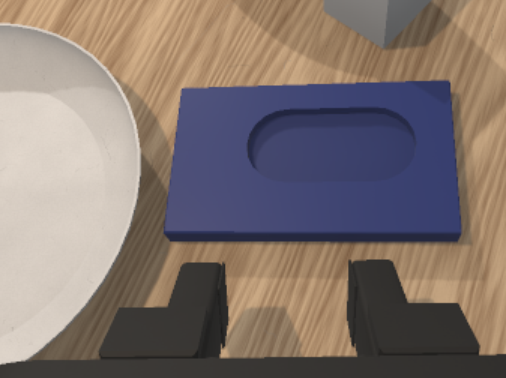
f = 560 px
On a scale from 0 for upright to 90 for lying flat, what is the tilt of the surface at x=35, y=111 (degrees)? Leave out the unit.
90
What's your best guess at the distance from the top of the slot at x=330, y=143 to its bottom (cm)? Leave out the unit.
0.4
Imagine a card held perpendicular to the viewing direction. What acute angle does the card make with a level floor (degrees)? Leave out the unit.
27
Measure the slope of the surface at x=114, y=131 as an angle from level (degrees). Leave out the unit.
33
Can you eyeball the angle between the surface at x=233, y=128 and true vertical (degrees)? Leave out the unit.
90
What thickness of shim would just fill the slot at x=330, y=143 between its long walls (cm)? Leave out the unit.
3.3
